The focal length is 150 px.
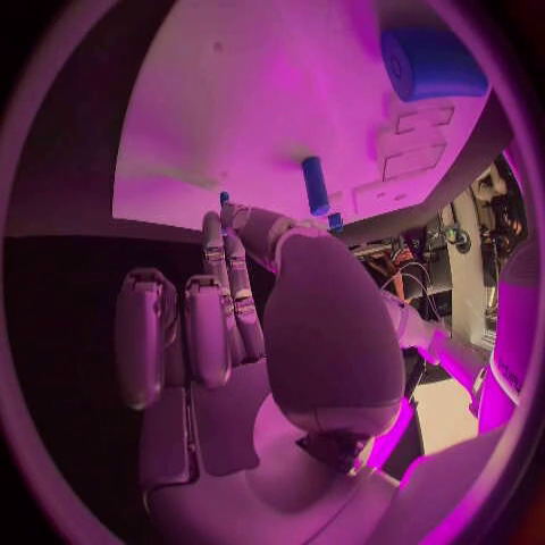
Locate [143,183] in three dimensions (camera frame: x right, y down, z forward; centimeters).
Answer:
(-11.4, -6.5, 10.2)

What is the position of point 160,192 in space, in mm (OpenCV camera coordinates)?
(-108, -64, 123)

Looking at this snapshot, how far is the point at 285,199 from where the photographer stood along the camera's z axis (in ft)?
0.635

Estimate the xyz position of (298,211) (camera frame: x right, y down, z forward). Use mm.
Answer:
(48, -77, 233)

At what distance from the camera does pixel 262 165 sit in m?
0.127

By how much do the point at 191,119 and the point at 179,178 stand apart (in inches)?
2.24

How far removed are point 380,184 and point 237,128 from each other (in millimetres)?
186

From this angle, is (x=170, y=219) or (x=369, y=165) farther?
(x=170, y=219)

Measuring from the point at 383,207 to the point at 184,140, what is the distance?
12.65 inches

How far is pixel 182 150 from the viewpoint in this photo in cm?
8.9

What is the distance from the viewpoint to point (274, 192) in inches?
6.83

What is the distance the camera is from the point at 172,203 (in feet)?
0.484

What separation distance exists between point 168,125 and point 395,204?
34.4 cm

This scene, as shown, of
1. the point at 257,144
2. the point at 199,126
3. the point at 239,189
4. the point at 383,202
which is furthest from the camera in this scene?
the point at 383,202

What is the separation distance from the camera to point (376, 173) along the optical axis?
0.143 metres

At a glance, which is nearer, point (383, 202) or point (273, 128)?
point (273, 128)

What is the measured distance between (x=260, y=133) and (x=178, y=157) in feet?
0.212

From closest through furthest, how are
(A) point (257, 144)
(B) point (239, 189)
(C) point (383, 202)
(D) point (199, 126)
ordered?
(D) point (199, 126) < (A) point (257, 144) < (B) point (239, 189) < (C) point (383, 202)

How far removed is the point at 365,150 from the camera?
4.39 inches

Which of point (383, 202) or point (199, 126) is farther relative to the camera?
point (383, 202)

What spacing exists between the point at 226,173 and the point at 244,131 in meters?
0.044

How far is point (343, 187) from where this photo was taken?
176 millimetres

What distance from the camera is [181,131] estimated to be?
2.92 inches
